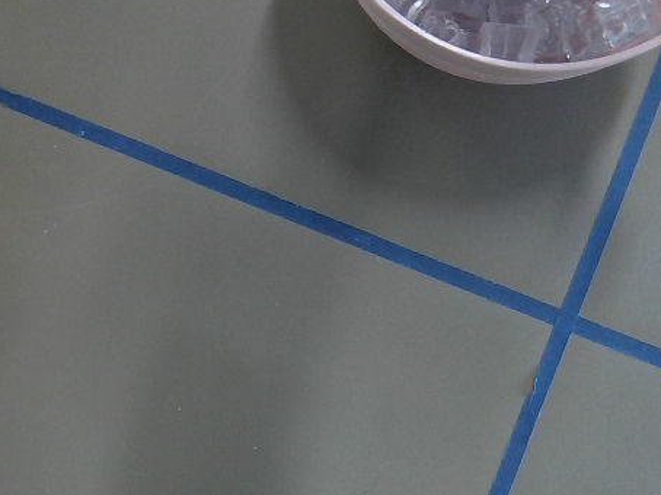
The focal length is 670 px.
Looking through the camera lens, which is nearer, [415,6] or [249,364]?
[415,6]

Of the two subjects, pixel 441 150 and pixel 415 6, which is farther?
pixel 441 150

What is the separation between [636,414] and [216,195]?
10.24 inches

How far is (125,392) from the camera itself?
366 millimetres

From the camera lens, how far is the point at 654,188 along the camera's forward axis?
377 millimetres

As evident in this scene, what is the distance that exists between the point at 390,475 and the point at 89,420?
0.167 meters

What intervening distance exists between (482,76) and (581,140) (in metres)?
0.092

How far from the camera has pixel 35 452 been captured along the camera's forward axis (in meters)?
0.363

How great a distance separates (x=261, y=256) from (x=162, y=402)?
96 millimetres

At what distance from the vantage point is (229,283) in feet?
1.218

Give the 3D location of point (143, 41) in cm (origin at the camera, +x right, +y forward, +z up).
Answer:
(-10.6, 38.2, 11.6)

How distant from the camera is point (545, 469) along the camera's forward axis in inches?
14.30

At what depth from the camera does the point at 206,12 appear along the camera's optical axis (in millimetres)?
384

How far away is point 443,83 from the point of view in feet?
1.253

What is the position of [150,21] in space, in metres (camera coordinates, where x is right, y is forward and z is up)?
(-0.102, 0.383, 0.128)

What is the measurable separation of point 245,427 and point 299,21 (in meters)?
0.229

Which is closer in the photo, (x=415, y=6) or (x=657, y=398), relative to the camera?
(x=415, y=6)

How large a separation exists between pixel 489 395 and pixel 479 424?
17mm

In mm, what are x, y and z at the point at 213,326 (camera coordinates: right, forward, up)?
(-65, 369, -44)

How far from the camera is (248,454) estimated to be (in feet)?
1.192

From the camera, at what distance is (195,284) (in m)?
0.371
